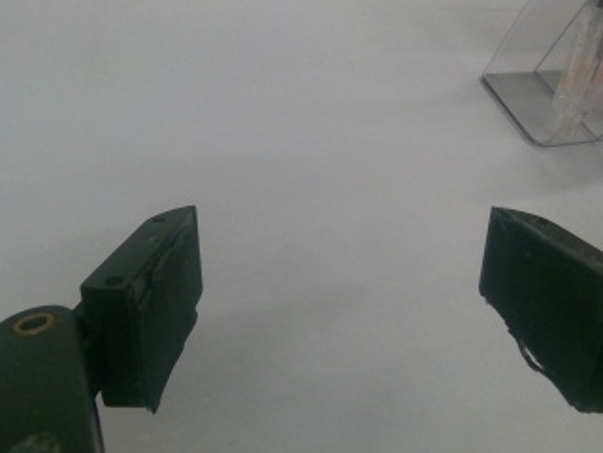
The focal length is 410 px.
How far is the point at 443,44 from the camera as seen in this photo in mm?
252

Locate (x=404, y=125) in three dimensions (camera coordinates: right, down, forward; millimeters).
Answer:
(50, -49, 200)

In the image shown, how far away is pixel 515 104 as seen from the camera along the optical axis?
0.220 metres

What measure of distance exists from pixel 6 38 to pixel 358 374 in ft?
0.678

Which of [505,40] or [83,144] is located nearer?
[83,144]

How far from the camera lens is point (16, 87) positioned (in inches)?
6.57

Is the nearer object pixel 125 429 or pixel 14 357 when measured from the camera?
pixel 14 357

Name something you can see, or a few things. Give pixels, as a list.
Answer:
- clear organiser (590, 80)

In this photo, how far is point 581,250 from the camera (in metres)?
0.074

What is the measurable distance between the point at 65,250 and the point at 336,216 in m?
0.096

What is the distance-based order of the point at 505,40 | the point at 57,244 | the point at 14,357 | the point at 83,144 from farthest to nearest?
the point at 505,40
the point at 83,144
the point at 57,244
the point at 14,357

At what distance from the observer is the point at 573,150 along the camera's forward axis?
0.706 ft

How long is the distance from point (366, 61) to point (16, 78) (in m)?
0.168

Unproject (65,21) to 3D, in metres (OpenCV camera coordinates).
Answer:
(-0.115, -0.099, 0.197)

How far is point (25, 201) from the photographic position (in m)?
0.139

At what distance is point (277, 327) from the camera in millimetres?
131

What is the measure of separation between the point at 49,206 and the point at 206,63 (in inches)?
4.02

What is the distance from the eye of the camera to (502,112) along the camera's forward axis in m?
0.223
